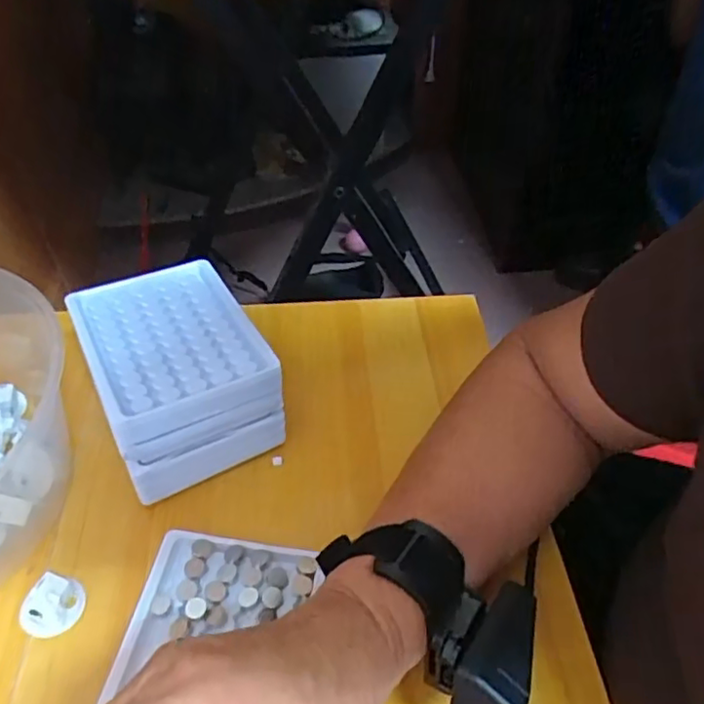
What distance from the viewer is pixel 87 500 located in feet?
1.26

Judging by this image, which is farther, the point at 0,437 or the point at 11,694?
the point at 0,437

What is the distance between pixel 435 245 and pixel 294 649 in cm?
125.3

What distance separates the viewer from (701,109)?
2.424 feet

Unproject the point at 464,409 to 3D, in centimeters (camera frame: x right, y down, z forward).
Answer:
(6.3, 3.2, 35.0)

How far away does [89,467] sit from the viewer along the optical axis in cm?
39.3

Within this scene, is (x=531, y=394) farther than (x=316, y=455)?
No

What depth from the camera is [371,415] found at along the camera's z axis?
44.3 cm

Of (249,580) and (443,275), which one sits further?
(443,275)

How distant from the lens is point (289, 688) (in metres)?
0.21

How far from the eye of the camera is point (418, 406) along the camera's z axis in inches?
18.00

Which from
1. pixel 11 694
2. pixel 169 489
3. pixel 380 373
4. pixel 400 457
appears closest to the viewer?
pixel 11 694

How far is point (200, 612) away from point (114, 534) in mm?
80

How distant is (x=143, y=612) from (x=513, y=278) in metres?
1.12

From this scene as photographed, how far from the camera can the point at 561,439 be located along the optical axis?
33.5 centimetres

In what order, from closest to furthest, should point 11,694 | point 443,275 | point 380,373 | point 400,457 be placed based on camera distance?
point 11,694
point 400,457
point 380,373
point 443,275

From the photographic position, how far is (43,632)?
32.9 cm

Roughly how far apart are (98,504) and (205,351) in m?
0.12

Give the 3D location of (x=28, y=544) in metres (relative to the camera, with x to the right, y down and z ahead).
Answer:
(-0.188, 0.112, 0.361)

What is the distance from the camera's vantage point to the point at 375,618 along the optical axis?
0.26 m

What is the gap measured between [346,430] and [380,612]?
7.17 inches

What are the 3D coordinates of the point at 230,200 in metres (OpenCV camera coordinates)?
(-0.276, -0.345, 1.417)

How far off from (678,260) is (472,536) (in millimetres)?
154
